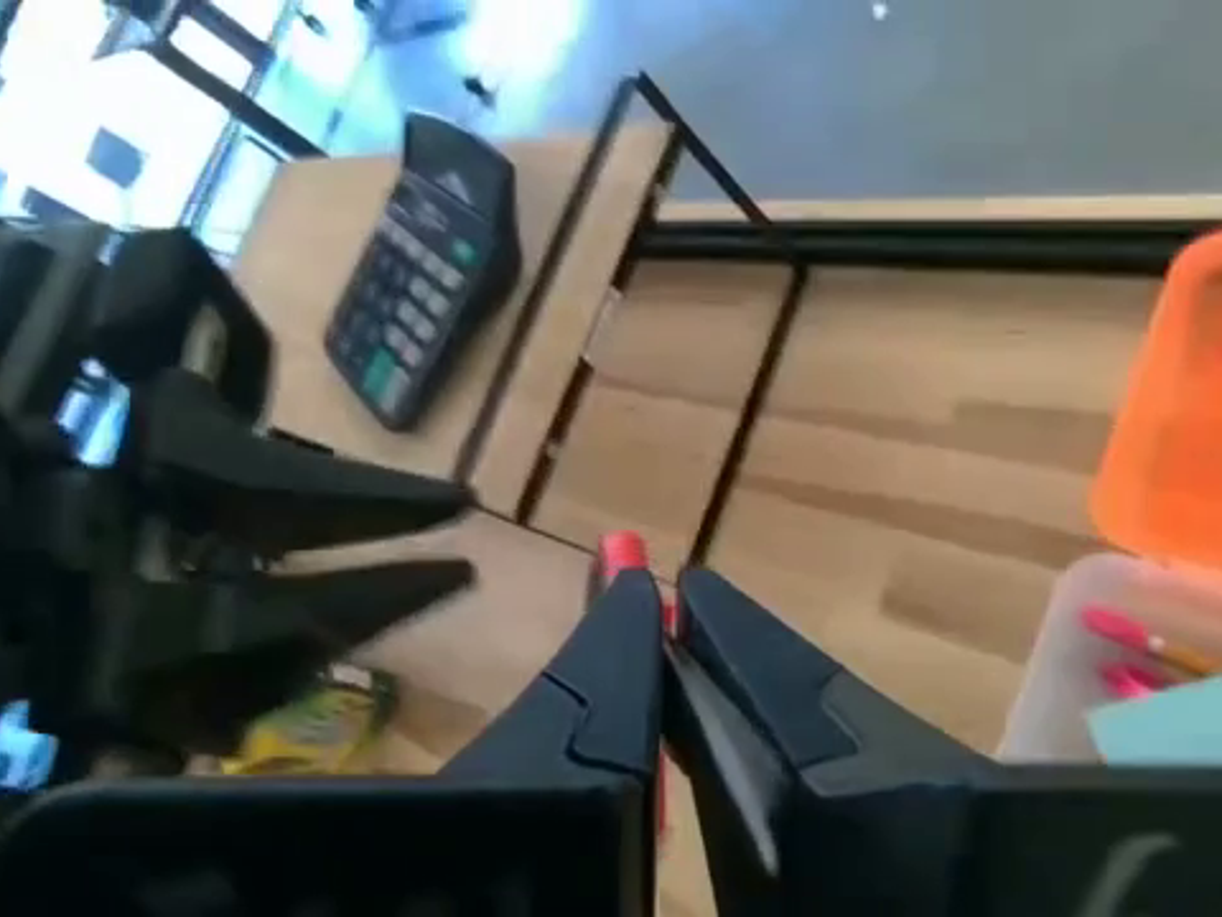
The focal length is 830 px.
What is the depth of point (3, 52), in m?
2.792
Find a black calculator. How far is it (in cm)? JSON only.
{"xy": [439, 268], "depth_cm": 40.7}
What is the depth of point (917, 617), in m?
0.385
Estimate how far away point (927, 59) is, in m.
1.519
